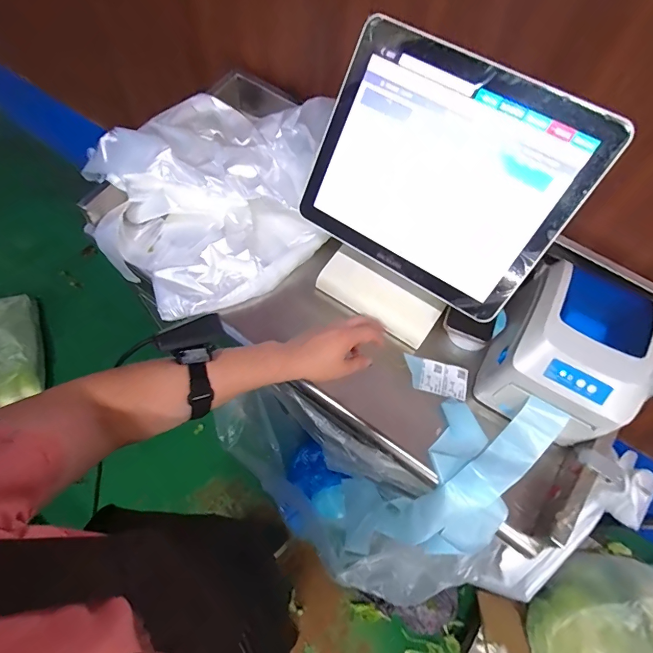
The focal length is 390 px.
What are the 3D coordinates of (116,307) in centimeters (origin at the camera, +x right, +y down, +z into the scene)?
(-80.9, -7.0, 147.4)

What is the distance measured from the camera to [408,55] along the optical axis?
0.516 meters

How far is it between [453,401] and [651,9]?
21.89 inches

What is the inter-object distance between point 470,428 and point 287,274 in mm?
422

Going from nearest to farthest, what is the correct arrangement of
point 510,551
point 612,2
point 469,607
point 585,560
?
point 612,2 → point 510,551 → point 585,560 → point 469,607

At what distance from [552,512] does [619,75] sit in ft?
1.997

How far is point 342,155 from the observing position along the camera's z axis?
1.955 feet

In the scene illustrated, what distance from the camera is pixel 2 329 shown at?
4.203 ft

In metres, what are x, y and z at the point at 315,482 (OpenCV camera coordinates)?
(-0.030, 0.411, 1.007)

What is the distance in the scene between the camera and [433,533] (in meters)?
0.618

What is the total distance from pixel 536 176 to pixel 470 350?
0.314m

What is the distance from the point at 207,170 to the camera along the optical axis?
73.5 cm

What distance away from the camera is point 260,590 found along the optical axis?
3.726 feet

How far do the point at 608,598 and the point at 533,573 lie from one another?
0.251m

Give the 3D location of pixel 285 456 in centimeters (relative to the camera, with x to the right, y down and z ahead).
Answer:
(-10.9, 33.9, 99.5)

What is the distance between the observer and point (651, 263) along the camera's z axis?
667mm

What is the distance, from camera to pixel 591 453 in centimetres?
58.3

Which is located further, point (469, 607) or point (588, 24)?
point (469, 607)

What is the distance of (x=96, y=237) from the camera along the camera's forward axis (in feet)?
2.557

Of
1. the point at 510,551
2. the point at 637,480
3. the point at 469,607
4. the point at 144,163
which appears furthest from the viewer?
the point at 469,607

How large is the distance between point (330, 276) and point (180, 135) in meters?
0.390
